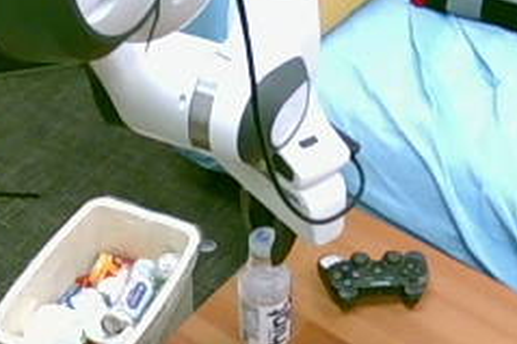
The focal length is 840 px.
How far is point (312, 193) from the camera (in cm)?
80.8
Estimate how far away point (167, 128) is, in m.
0.723
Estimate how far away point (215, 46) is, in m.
0.716
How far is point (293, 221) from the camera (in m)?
0.864
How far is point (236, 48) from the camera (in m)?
0.702
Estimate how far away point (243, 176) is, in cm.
91.3
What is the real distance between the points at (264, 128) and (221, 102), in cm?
4.2
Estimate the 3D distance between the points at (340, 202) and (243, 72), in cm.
19.9
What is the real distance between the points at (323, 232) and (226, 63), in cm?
22.1
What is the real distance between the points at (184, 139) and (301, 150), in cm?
13.0
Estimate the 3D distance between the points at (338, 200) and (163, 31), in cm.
35.0
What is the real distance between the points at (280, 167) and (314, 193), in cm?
4.2
